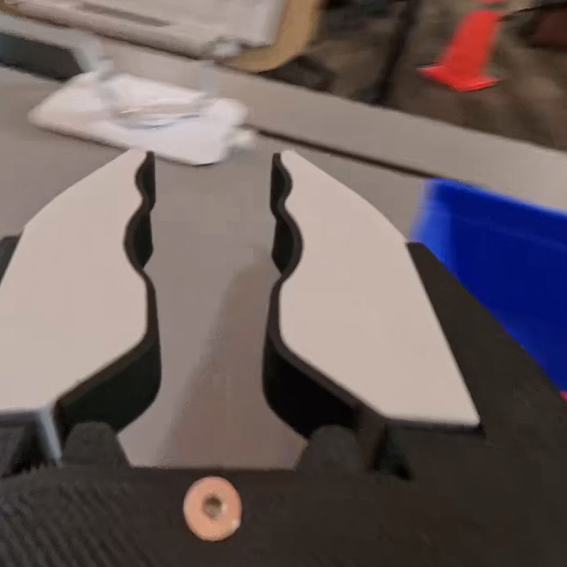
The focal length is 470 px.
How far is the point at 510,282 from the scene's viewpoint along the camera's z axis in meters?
0.42

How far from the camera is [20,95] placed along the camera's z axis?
1.651 ft

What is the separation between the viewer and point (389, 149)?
0.61 meters

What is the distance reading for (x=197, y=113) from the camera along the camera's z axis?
54.7 centimetres

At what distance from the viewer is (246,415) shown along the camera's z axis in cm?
32.2

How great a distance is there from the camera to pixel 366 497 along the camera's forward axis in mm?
60

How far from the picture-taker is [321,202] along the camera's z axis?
0.351 feet

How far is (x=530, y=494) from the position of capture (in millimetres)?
68

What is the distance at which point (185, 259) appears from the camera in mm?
395
